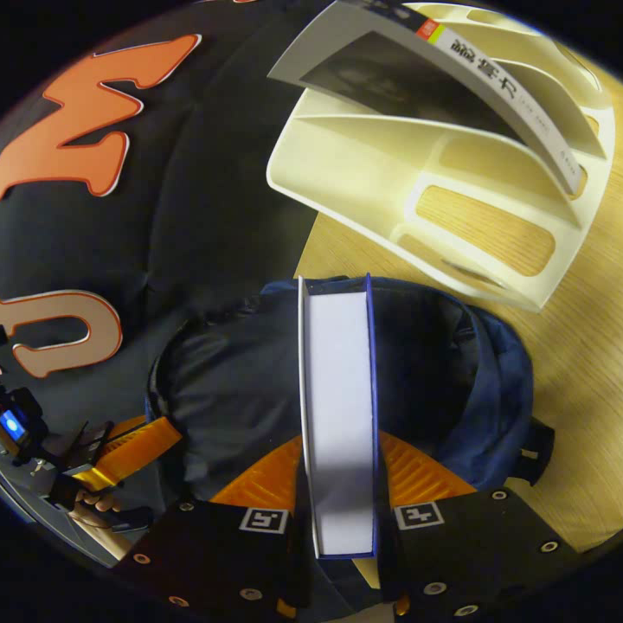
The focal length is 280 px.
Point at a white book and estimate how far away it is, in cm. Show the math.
Position in the image: (333, 314)
Endpoints: (302, 418), (376, 416)
Size in pixels = sqrt((376 - 302)**2 + (418 - 416)**2) = 74 px
Physical size ~ 3.5 cm
Depth = focal length * physical size / size in pixels = 280 * 3.5 / 74 = 13.2 cm
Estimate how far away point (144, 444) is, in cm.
13.9
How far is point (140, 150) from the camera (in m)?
0.259
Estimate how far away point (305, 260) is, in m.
0.556
